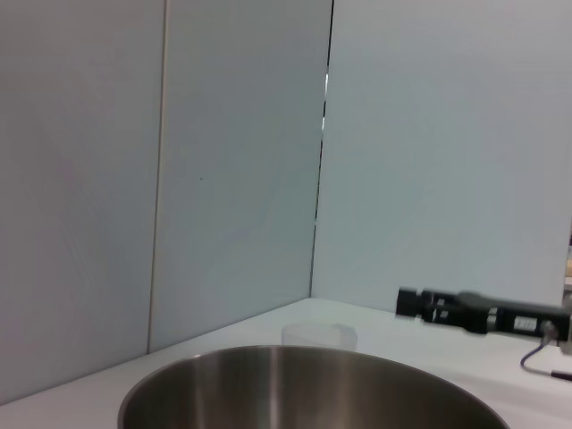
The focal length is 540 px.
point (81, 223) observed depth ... 531 millimetres.
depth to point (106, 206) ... 556 millimetres.
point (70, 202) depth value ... 518 millimetres.
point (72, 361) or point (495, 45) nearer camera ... Point (72, 361).
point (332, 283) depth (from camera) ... 969 millimetres.
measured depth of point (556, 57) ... 778 millimetres.
